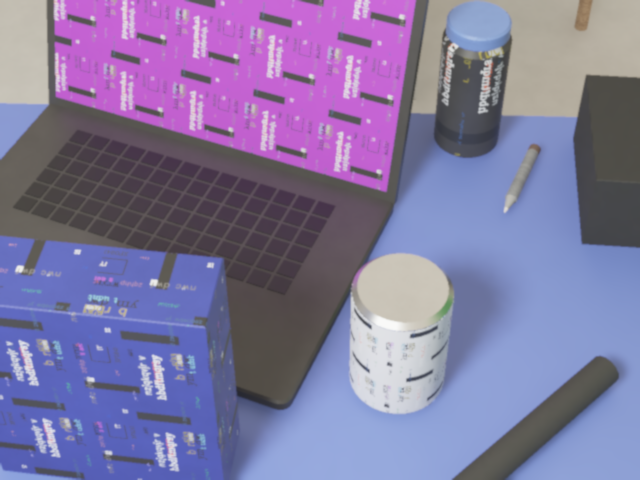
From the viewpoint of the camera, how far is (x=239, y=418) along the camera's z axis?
0.909 m

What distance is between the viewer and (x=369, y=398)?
0.904 m

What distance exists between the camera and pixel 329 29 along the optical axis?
994 millimetres

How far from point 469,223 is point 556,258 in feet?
0.272

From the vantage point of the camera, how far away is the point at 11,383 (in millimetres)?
791

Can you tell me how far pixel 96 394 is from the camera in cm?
78.6

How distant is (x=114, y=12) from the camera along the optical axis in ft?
3.501

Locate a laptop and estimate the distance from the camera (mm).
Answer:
(227, 152), 1093 mm

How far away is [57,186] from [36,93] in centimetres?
143.7

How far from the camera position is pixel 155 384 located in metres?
0.769

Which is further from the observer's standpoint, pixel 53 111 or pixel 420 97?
pixel 420 97

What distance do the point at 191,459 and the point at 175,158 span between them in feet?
1.143

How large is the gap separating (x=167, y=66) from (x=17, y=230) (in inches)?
7.84

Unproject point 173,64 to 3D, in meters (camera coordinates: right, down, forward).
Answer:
(-0.132, -0.159, 1.069)

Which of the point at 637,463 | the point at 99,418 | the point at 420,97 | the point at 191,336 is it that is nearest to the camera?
the point at 191,336

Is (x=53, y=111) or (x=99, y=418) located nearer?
(x=99, y=418)

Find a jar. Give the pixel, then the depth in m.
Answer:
(472, 79), 1.031 m

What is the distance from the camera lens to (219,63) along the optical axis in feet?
3.446

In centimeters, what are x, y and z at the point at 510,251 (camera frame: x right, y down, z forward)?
(16.5, 1.0, 102.6)
